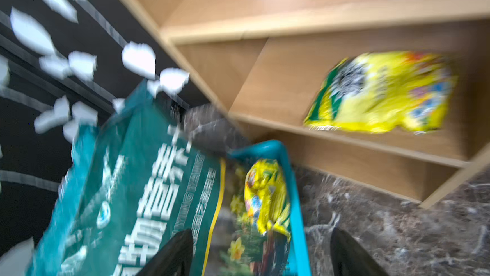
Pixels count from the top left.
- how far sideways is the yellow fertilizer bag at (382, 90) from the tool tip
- 0.132 metres to the right
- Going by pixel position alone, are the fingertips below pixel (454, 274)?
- No
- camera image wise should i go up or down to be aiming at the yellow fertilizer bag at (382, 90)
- Up
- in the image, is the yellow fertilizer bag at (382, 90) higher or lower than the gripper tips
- Higher
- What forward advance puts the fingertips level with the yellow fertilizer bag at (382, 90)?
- About 0.139 metres
